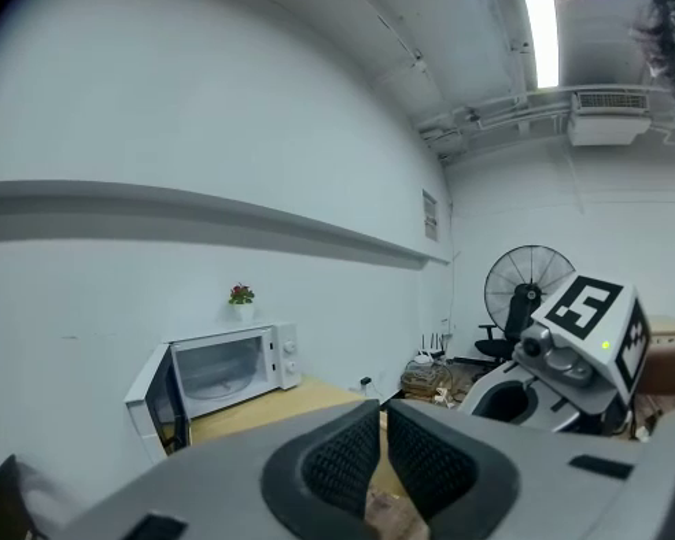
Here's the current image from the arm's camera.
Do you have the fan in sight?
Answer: Yes.
